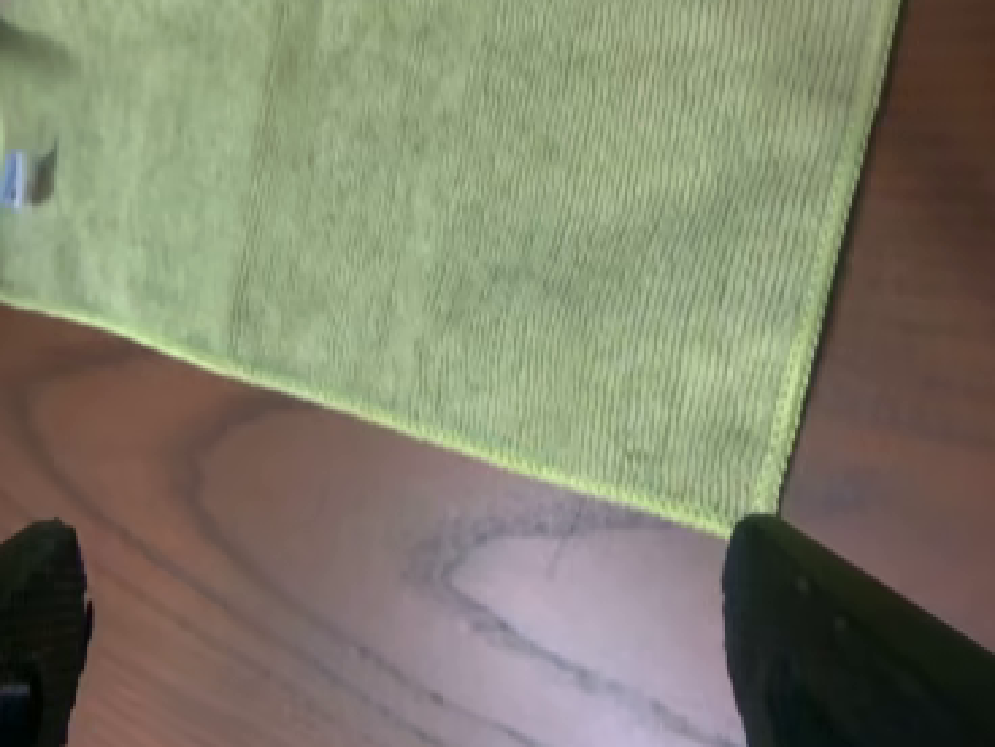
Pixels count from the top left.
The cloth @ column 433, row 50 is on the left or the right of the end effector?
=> right
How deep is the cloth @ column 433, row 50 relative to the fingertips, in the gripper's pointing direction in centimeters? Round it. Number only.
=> 17
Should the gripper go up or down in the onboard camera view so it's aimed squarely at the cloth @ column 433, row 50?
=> up
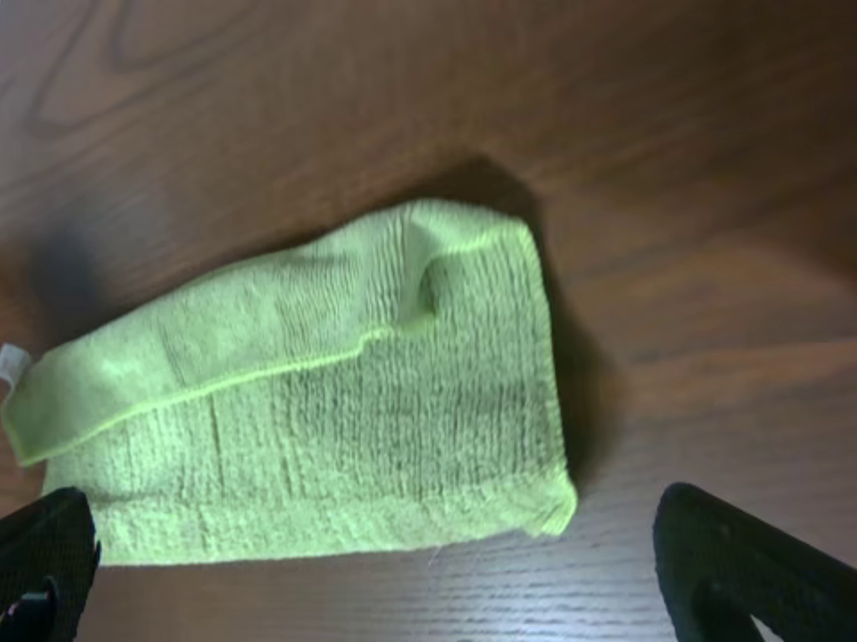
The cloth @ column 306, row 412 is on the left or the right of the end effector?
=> left
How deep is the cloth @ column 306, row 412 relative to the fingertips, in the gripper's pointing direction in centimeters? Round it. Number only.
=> 11
